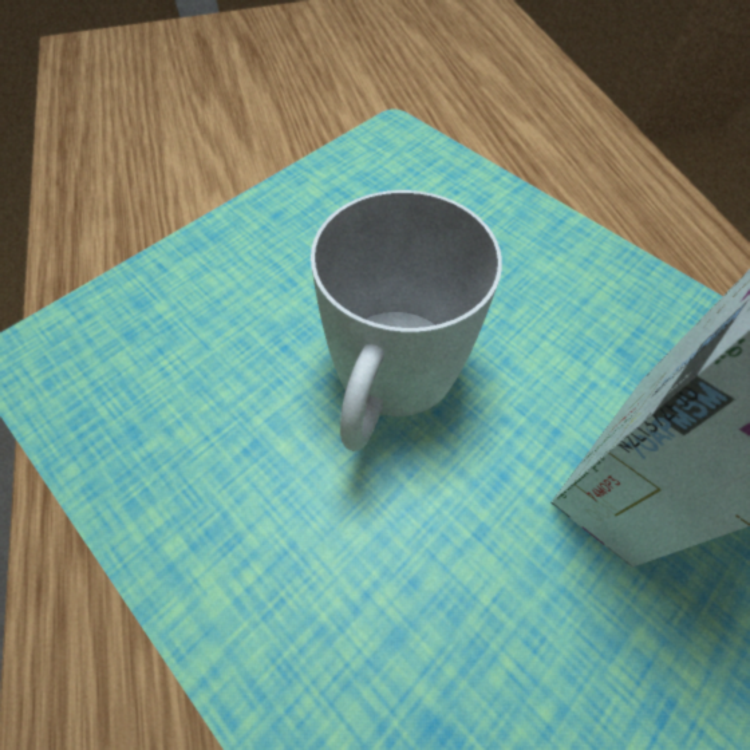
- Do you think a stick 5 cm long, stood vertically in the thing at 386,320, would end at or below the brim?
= yes
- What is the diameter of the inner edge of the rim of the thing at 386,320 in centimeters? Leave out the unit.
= 8
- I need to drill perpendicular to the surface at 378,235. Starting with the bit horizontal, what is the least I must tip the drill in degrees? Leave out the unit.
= 2
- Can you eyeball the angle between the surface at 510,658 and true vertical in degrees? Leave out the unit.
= 90
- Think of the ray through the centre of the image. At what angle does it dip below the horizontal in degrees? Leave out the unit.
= 60
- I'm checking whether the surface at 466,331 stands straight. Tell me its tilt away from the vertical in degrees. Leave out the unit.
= 1
